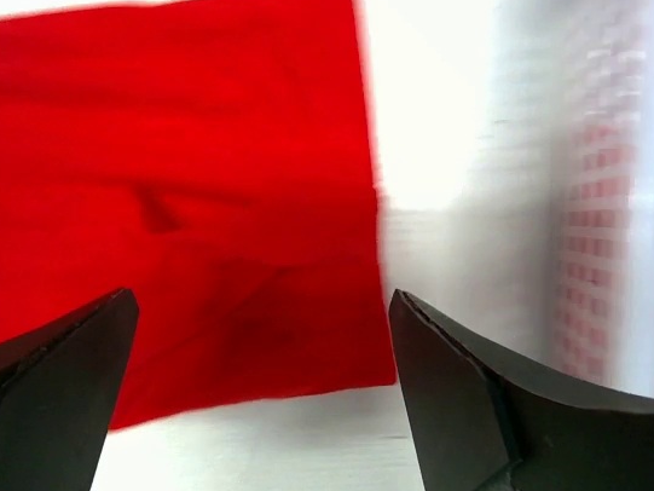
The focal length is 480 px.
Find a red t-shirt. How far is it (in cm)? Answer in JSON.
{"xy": [137, 156], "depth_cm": 22.0}
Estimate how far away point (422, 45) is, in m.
0.222
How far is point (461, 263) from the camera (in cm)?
22.7
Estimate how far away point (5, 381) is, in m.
0.079
